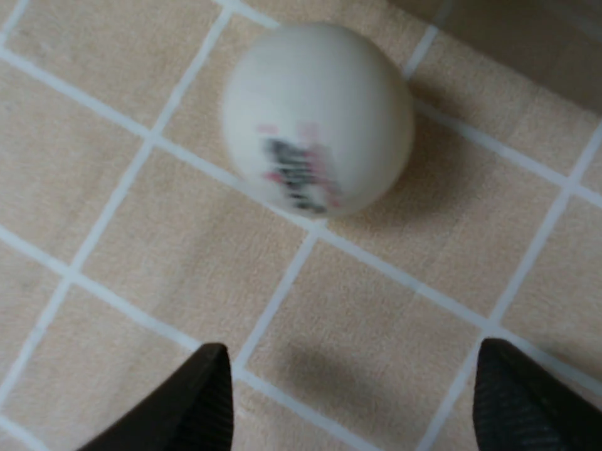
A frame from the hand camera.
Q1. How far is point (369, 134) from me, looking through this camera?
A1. 4.1 inches.

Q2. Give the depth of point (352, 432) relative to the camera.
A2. 5.1 inches.

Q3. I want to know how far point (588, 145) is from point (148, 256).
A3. 4.2 inches.

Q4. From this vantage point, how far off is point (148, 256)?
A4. 5.5 inches.

